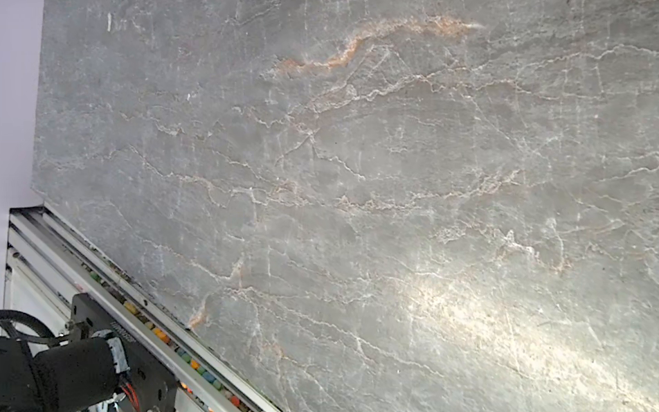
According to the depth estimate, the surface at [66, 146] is 63 centimeters from the camera.
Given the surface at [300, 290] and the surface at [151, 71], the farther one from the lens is the surface at [151, 71].
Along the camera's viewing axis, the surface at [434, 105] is 27 centimeters out.
